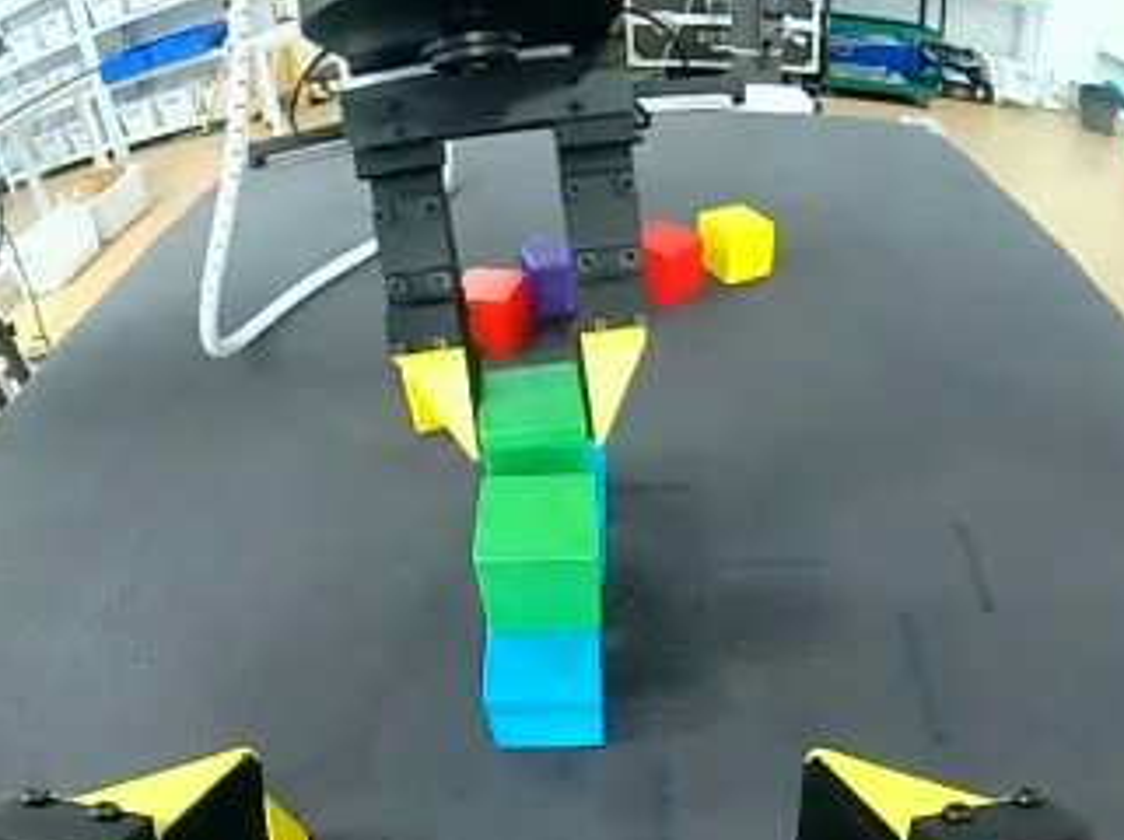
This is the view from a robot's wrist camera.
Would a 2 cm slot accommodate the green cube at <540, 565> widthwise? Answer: no
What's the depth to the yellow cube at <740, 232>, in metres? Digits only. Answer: 0.354
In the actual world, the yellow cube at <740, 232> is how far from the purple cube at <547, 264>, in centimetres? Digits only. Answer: 10.2
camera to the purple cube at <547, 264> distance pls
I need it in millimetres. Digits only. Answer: 339
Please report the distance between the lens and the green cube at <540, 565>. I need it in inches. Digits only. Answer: 6.9
